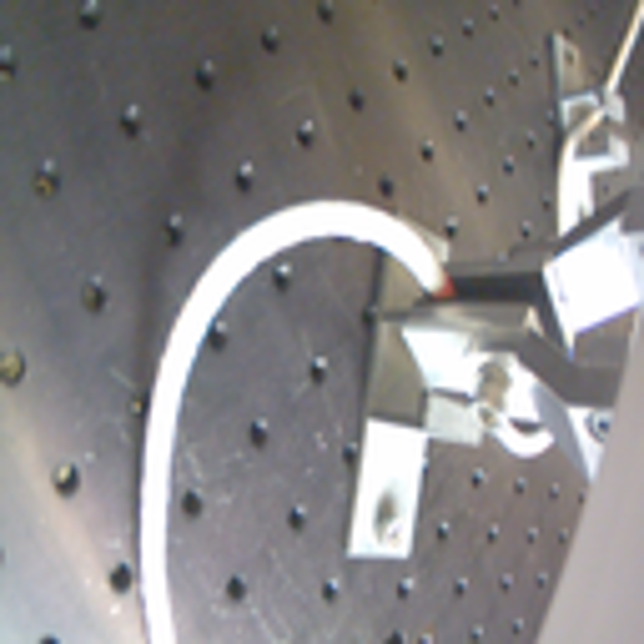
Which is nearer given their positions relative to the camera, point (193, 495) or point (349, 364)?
point (193, 495)

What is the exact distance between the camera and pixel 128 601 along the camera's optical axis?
0.419 feet

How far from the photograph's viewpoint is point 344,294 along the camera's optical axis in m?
0.171

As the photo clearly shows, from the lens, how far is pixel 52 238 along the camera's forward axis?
0.118 meters

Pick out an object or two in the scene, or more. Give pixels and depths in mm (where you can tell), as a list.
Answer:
- cable [188,339]
- fixture [425,415]: 153 mm

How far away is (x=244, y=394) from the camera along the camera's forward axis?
0.490ft

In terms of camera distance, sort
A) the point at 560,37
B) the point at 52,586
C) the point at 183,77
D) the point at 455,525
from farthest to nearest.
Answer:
the point at 560,37 > the point at 455,525 > the point at 183,77 > the point at 52,586

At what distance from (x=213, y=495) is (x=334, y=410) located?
4.5 centimetres

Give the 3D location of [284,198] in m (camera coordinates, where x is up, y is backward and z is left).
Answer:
(0.028, -0.157, 0.010)

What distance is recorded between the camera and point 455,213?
203 mm

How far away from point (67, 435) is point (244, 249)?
0.181ft

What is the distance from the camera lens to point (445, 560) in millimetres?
201

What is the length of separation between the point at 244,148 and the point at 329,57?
4.2 centimetres

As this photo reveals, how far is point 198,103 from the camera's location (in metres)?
0.141

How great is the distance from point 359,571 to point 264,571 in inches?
1.49

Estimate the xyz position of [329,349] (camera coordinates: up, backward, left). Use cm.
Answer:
(-0.5, -16.7, -0.3)

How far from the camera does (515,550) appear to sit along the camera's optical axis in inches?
9.10

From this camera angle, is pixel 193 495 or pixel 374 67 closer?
pixel 193 495
